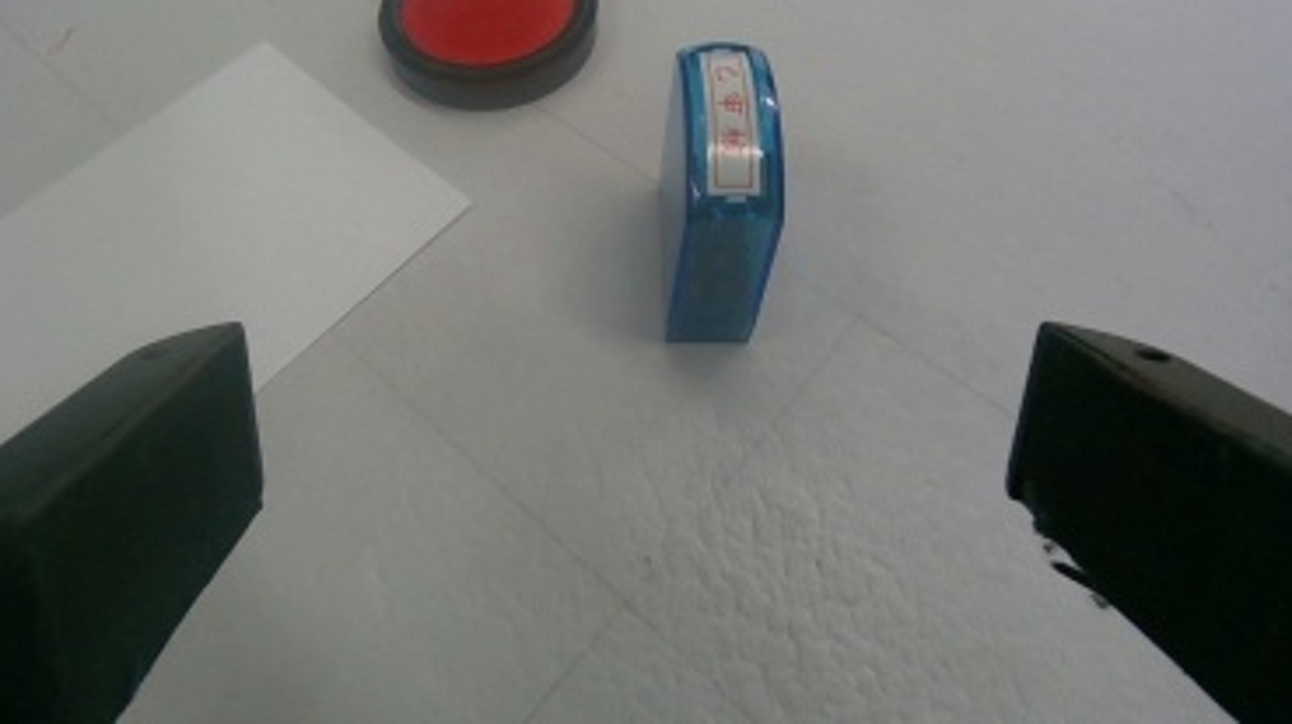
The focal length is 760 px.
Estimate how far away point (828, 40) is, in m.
0.24
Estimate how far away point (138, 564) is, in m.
0.07
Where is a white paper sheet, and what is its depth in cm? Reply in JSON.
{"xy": [250, 208], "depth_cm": 22.1}
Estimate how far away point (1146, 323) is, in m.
0.18
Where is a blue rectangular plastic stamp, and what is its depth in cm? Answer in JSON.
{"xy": [719, 159], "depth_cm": 14.9}
